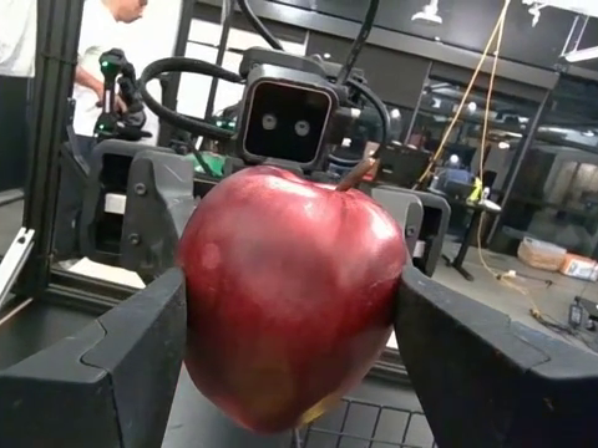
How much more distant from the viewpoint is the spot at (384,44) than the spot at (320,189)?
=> 156 in
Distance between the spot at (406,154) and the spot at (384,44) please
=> 47 in
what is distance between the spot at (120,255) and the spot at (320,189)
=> 5 in
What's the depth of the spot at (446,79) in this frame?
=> 165 in
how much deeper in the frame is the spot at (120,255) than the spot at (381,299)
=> 3 in
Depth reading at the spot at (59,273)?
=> 24 in
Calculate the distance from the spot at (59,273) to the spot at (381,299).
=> 25 in
